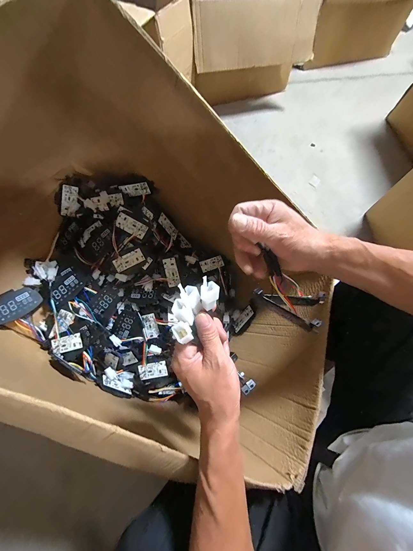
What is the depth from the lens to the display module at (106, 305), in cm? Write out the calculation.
Edge pixels: (117, 289), (97, 320)
True span parallel to the image plane ≈ 10.1 cm
Apparent span = √((117 − 97)² + (320 − 289)²) = 37 px
Focal length ≈ 230 px
Depth = focal length × true span / apparent span = 230 × 10.1 / 37 = 62.8 cm
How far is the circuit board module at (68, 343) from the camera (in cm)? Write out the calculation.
Edge pixels: (51, 348), (81, 340)
True span parallel to the image plane ≈ 7.7 cm
Apparent span = √((81 − 51)² + (348 − 340)²) = 31 px
Depth = focal length × true span / apparent span = 230 × 7.7 / 31 = 57.1 cm
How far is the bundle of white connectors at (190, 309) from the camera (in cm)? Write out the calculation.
Edge pixels: (205, 276), (181, 344)
True span parallel to the image plane ≈ 8.1 cm
Apparent span = √((205 − 181)² + (344 − 276)²) = 72 px
Depth = focal length × true span / apparent span = 230 × 8.1 / 72 = 25.9 cm
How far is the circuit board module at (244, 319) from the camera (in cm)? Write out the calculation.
Edge pixels: (253, 307), (233, 334)
True span parallel to the image plane ≈ 9.8 cm
Apparent span = √((253 − 233)² + (334 − 307)²) = 34 px
Depth = focal length × true span / apparent span = 230 × 9.8 / 34 = 66.3 cm
